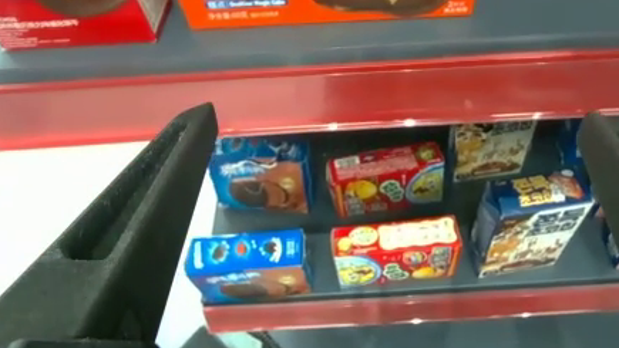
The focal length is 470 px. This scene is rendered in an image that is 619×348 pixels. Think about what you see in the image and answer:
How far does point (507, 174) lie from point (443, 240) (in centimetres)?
17.8

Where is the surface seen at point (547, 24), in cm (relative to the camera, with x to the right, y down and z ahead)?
(14.0, -8.8, 26.0)

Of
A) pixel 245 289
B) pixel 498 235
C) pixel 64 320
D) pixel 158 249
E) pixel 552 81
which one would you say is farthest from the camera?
pixel 245 289

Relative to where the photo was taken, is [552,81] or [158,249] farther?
[552,81]

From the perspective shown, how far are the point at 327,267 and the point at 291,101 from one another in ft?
1.246

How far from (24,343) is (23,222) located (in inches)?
56.39

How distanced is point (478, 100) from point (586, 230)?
440 millimetres

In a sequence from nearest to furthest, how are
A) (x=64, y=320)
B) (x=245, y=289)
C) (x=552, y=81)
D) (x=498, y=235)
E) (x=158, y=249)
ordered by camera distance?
(x=64, y=320)
(x=158, y=249)
(x=552, y=81)
(x=498, y=235)
(x=245, y=289)

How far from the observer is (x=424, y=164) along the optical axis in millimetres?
577

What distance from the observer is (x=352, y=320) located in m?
0.623

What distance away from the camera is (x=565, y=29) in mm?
256

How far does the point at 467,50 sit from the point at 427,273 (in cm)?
38.6

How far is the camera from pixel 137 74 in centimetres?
28.4

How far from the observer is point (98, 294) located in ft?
0.259

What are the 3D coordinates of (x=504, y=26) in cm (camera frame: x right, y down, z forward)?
(11.5, -8.7, 26.2)

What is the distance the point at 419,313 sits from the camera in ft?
1.982

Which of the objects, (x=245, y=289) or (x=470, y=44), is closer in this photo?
(x=470, y=44)

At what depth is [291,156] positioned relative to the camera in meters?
0.608

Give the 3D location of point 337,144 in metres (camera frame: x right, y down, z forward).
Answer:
(0.041, -0.040, 0.628)

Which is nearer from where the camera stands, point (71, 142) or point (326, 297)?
point (71, 142)

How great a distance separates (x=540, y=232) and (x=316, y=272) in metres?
0.276

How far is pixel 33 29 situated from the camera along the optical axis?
0.939ft

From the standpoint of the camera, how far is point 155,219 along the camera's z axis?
97 millimetres
